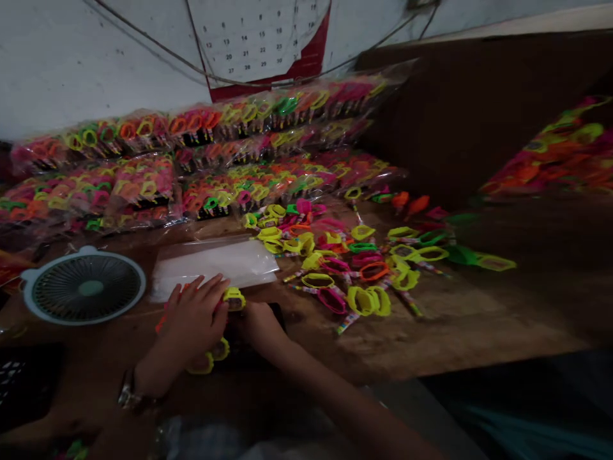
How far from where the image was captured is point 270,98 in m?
0.53

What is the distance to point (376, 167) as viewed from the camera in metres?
0.66

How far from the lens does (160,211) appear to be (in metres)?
0.45

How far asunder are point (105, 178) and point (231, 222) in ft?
1.19

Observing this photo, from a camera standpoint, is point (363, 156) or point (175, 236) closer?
point (175, 236)

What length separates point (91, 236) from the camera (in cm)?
41.0

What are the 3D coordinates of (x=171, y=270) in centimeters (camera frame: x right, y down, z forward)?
(-31.6, 13.5, 40.9)

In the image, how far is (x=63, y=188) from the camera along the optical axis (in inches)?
12.36

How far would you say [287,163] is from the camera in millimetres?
667

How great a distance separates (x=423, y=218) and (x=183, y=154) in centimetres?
70.3

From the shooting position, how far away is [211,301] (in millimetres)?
254

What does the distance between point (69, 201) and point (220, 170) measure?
1.430 feet

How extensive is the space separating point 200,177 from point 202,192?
0.430 feet

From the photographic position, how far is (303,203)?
57.0 cm

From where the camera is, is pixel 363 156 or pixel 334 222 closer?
pixel 334 222

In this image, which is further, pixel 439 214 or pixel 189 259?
pixel 439 214

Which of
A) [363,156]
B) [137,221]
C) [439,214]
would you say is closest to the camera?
[137,221]

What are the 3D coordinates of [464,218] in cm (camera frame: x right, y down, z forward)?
(35.0, -3.8, 63.5)

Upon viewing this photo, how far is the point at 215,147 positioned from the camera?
542 millimetres

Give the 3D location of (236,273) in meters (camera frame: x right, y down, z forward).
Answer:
(-0.153, 0.131, 0.427)

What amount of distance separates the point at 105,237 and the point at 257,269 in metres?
0.47

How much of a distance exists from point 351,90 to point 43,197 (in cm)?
88.0

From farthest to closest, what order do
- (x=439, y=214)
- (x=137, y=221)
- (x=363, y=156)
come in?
1. (x=363, y=156)
2. (x=439, y=214)
3. (x=137, y=221)
